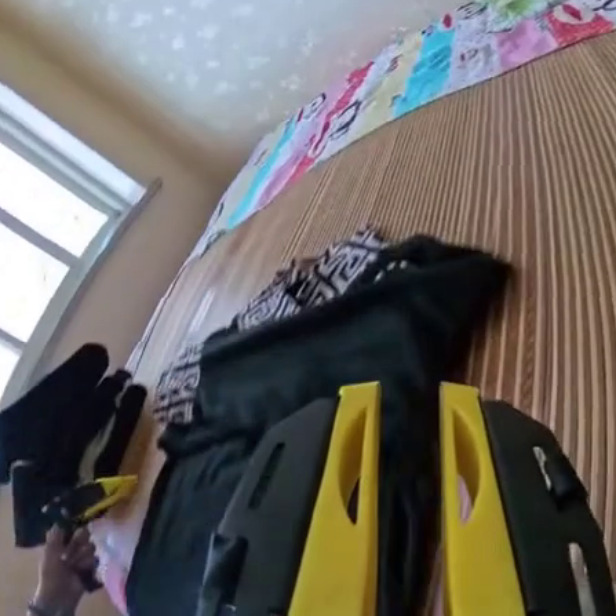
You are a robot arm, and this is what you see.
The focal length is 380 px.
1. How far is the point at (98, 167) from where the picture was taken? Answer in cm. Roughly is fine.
168 cm
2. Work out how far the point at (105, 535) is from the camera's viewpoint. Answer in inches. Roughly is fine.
24 in
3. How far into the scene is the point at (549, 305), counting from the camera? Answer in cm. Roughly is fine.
21 cm
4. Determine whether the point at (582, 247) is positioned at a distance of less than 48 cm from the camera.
yes
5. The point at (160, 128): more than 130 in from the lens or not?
no
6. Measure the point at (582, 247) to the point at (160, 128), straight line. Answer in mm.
1980 mm
